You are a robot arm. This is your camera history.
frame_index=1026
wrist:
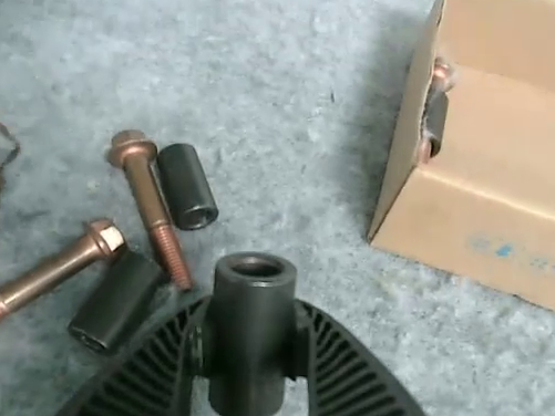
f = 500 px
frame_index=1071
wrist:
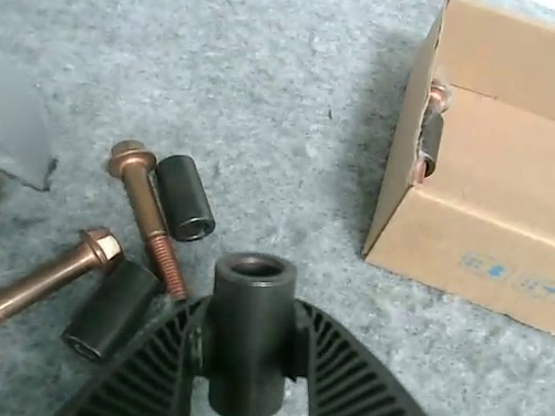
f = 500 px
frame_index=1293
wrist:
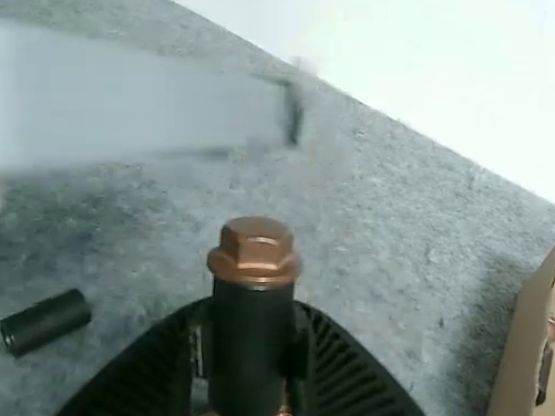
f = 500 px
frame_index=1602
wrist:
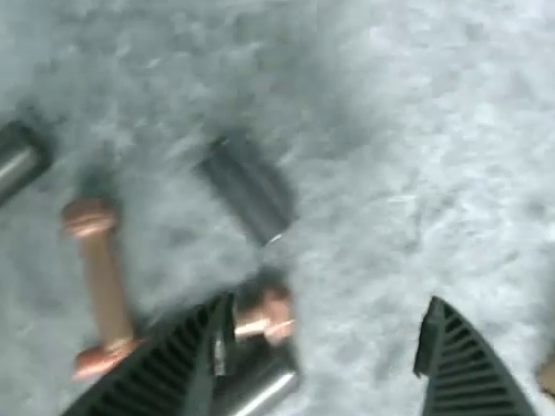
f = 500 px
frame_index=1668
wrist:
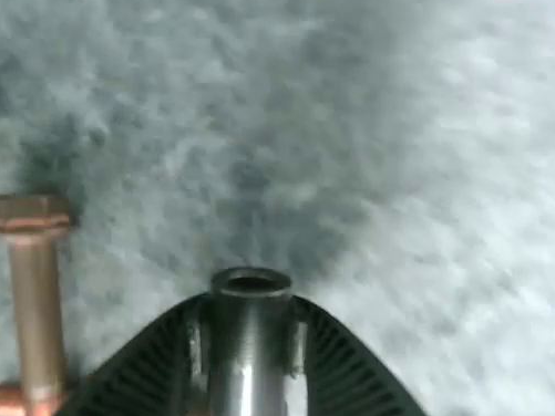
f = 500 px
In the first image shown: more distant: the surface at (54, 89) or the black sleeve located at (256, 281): surface at (54, 89)
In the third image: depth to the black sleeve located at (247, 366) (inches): 4.6
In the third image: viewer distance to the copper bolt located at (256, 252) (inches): 4.4
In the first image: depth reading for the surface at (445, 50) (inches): 11.8
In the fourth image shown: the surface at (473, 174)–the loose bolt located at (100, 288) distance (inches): 5.3
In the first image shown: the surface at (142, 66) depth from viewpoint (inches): 10.3
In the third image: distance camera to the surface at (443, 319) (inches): 11.7
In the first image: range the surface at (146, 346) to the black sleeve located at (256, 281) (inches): 1.1
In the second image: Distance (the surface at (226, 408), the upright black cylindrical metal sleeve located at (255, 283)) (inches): 1.4
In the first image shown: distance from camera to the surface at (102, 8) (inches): 11.1
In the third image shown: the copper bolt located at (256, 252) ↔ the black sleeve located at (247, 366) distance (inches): 1.1
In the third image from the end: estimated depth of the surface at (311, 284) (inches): 11.6
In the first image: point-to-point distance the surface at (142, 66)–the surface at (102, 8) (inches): 2.0
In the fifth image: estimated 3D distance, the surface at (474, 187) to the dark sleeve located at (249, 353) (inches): 2.9
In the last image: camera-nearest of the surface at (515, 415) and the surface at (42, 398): surface at (42, 398)
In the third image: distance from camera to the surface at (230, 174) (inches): 14.3
